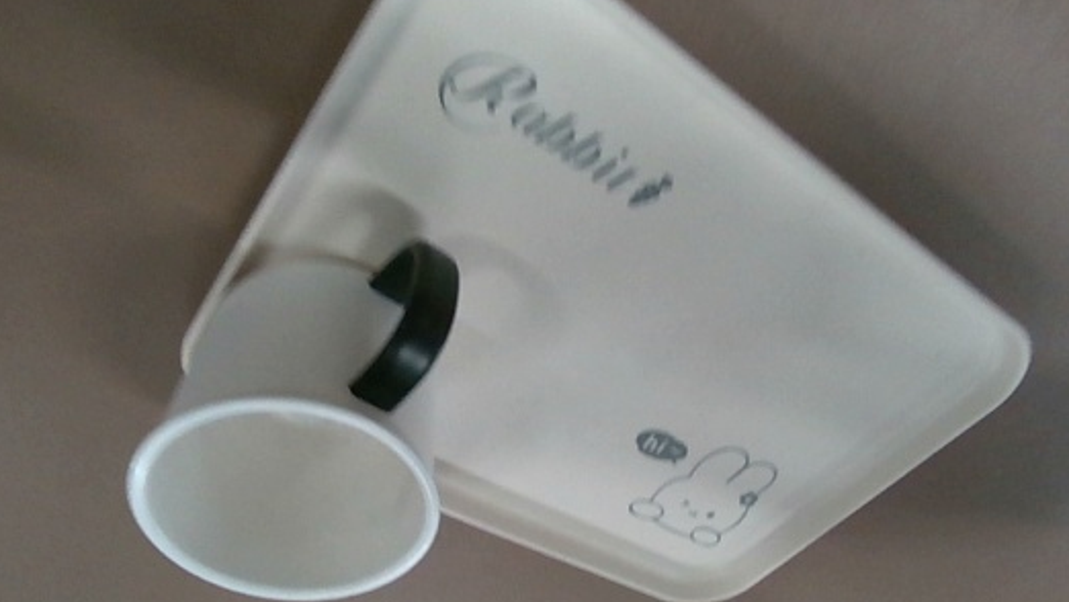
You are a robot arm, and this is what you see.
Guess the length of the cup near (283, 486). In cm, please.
close to 11.9 cm
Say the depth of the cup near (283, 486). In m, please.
0.299 m or so.
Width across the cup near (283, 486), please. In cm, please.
I'd say 7.8 cm.
